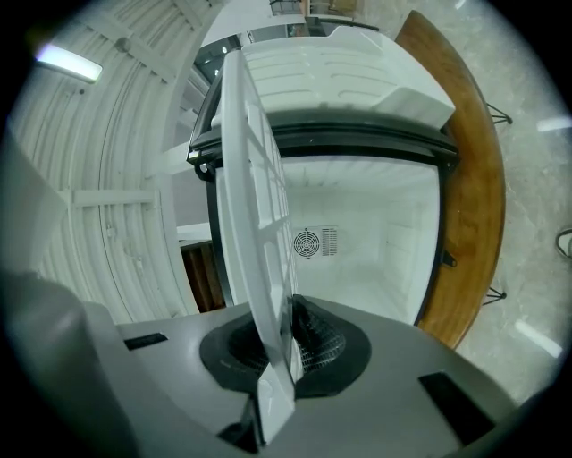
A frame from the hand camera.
Subtracting the depth of the spot at pixel (300, 172) from that of the spot at pixel (204, 258) gives 1769 millimetres.
From the spot at pixel (204, 258) to the spot at pixel (163, 230) it is 879 millimetres.
Judging by eye, the spot at pixel (163, 230) is 1276 millimetres from the camera.
In terms of distance to the camera, between the spot at pixel (288, 172) and the spot at pixel (382, 148) the larger belongs to the spot at pixel (288, 172).
Ranking the spot at pixel (206, 177) and the spot at pixel (313, 189) by depth, the farther comes out as the spot at pixel (313, 189).
Straight-line distance, the spot at pixel (288, 172) to the spot at pixel (300, 172): 23 millimetres.
